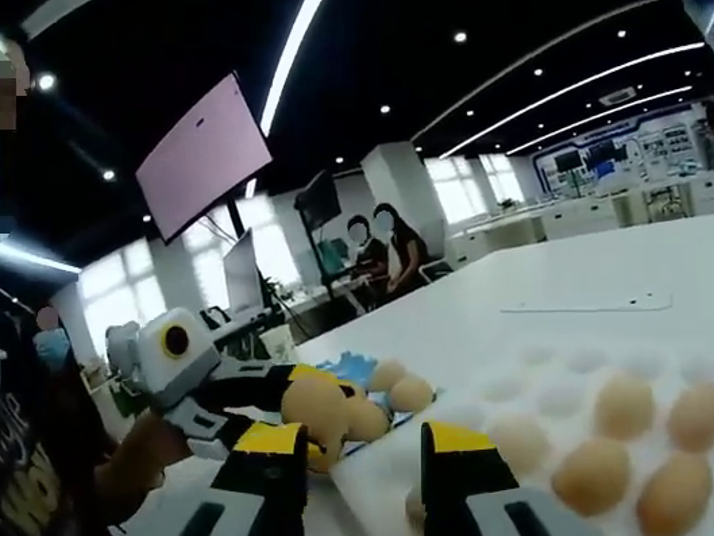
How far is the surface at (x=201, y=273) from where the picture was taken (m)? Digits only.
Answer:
4.29
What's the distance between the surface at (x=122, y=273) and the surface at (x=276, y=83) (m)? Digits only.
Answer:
4.06
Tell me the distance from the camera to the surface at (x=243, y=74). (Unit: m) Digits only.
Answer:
2.03
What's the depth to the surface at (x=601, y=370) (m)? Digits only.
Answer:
0.14
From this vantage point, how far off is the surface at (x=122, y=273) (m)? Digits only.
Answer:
3.67
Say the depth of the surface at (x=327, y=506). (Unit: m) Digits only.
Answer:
0.16
